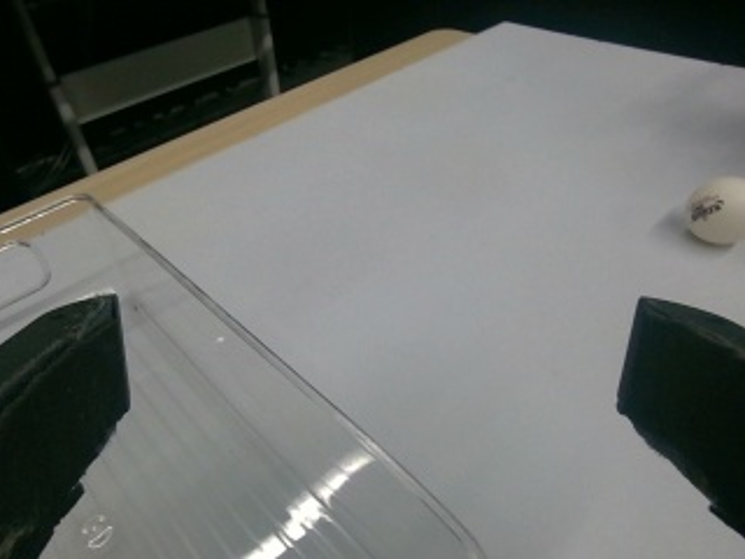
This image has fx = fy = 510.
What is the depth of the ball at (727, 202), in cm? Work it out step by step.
Real size ≈ 4.0 cm
Opposite edges: (727, 178), (727, 245)
Size in pixels = 245 - 178 = 67 px
Distance from the camera = focal length * real size / size in pixels = 510 * 4.0 / 67 = 30.4 cm
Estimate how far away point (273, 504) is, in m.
0.214
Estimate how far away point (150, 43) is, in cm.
182.6
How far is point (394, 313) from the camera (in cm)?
29.6
